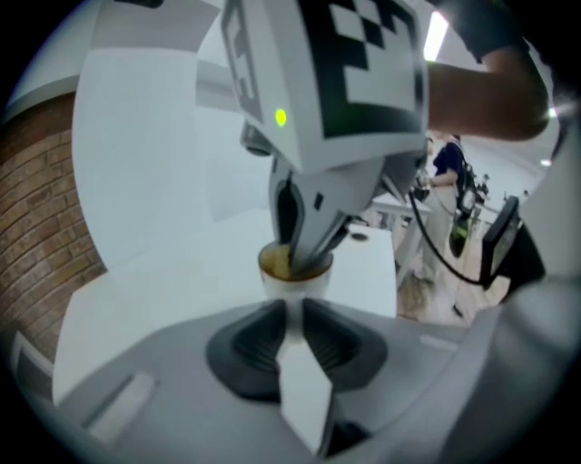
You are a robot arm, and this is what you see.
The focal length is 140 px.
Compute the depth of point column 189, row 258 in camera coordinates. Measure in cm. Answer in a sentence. The camera is separated from point column 189, row 258 by 29.7 cm.
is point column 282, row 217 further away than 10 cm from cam Yes
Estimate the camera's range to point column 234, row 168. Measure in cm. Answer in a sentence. Looking through the camera, point column 234, row 168 is about 69.4 cm away.
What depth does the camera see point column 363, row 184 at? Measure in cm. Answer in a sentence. From the viewpoint of this photo, point column 363, row 184 is 6.9 cm away.
